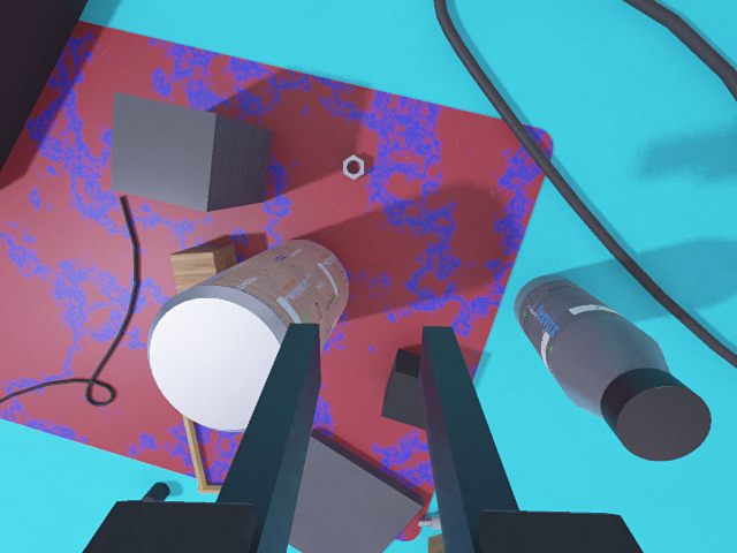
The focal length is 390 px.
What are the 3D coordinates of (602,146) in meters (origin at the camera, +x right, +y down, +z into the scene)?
(0.138, -0.076, 0.230)

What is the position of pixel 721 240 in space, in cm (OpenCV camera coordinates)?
(21.2, -2.2, 23.5)

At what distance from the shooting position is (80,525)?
14.31 inches

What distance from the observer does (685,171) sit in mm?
228

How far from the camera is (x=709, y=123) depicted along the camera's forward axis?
0.724ft

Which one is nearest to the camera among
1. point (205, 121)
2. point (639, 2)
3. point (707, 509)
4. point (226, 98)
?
point (205, 121)

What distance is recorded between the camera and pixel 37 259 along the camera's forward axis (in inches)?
11.68

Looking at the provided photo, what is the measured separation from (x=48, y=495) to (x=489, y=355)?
414 mm

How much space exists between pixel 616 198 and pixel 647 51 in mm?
80

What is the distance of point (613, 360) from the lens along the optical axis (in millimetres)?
155

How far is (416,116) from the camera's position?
23.8cm

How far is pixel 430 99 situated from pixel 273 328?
17.0cm

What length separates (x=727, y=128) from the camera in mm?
220

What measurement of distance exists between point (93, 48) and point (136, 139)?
0.400 feet

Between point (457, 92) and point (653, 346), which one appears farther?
point (457, 92)

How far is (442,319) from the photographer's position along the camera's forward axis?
26.8cm

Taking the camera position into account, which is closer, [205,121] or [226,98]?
[205,121]
